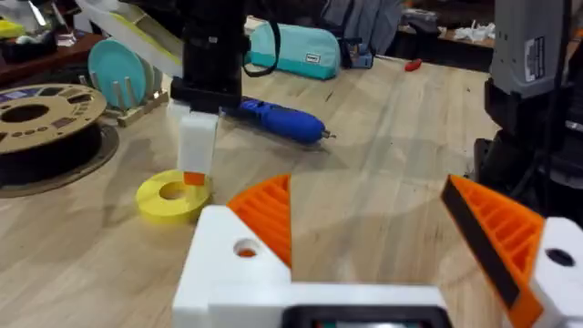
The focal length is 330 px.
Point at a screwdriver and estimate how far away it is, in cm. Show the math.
Position in the image: (294, 124)
Opposite edges: (275, 133), (285, 107)
Apparent size = √((285 − 275)² + (133 − 107)²) = 28 px
Physical size ≈ 4.4 cm
Depth = focal length × physical size ÷ apparent size = 330 × 4.4 ÷ 28 = 51.9 cm
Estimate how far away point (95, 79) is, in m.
0.571
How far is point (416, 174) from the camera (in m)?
0.480
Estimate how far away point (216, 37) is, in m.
0.295
